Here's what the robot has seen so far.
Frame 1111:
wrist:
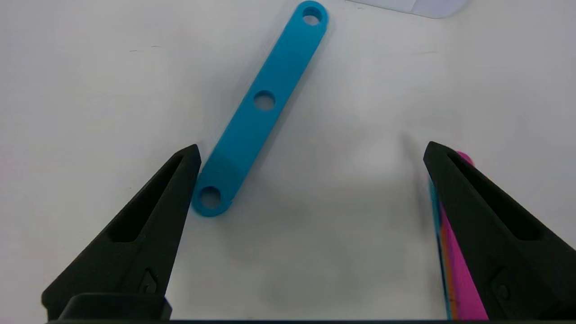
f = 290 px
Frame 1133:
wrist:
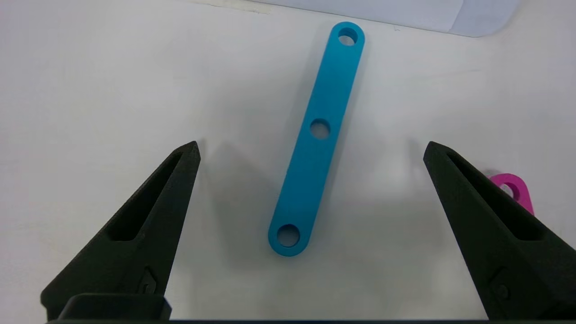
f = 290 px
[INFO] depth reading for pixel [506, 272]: 0.077 metres
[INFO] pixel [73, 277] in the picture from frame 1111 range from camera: 0.067 metres
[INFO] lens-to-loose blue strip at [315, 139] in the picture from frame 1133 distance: 0.139 metres
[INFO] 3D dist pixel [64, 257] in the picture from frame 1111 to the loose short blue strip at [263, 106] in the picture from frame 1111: 0.111 metres
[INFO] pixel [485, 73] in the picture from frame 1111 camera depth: 0.178 metres
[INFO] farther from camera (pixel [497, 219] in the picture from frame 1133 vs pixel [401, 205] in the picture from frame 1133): pixel [401, 205] in the picture from frame 1133
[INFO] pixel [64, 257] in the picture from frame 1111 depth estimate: 0.126 metres
